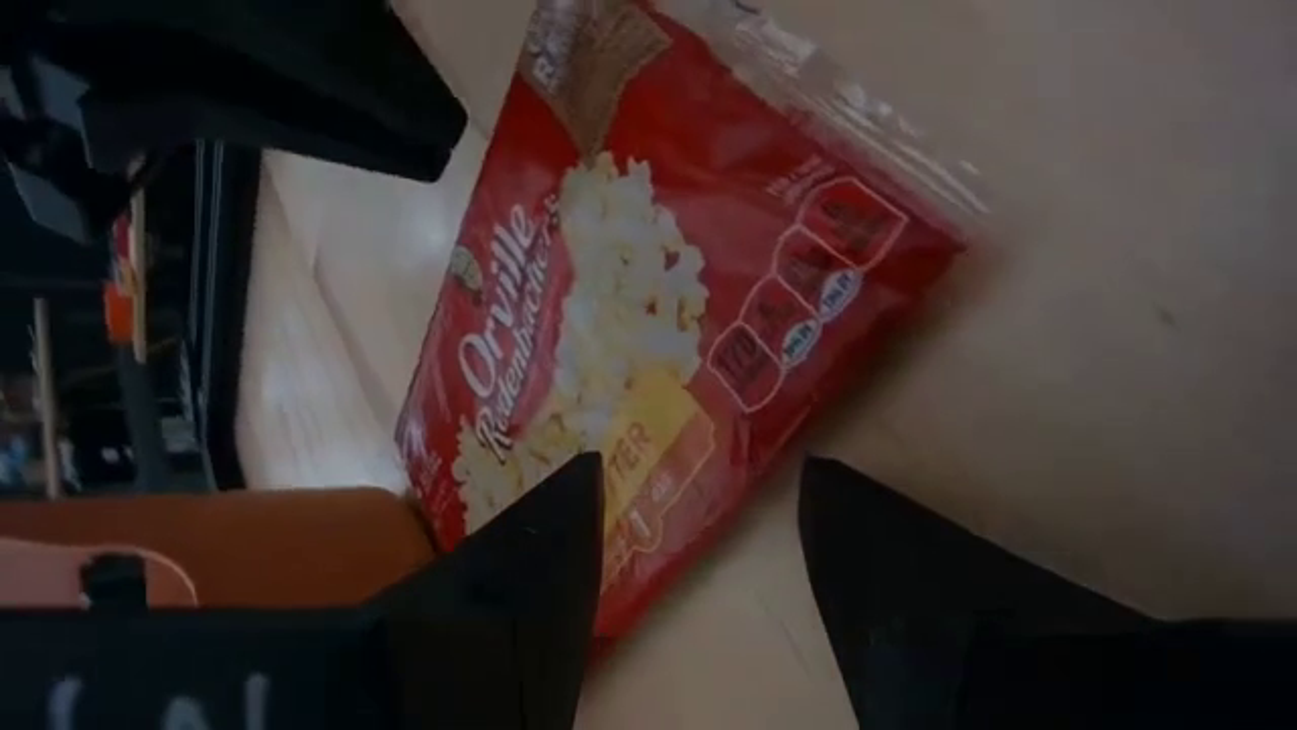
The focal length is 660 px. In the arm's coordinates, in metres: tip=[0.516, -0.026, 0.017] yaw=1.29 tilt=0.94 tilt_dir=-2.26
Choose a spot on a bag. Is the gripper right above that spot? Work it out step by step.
Bag: pixel (649, 347)
Where the gripper would land: (728, 483)
Error right in the image ≈ -0.015 m
Error up in the image ≈ 0.023 m
Image right, in the arm's axes = (cos(yaw), sin(yaw)) = (cos(1.29), sin(1.29)) = (0.277, 0.961)
Image up, in the arm's axes = (-sin(yaw), cos(yaw)) = (-0.961, 0.277)
Move = error right × image right + error up × image up = -0.015 × (0.277, 0.961) + 0.023 × (-0.961, 0.277) = (-0.026, -0.008) m
New position = tip + move = (0.516, -0.026) + (-0.026, -0.008) = (0.490, -0.034) m
Distance to move = √((-0.026)² + (-0.008)²) = 0.027 m
Lined up (within 0.02 m)? 0.027 ≥ 0.02, so no
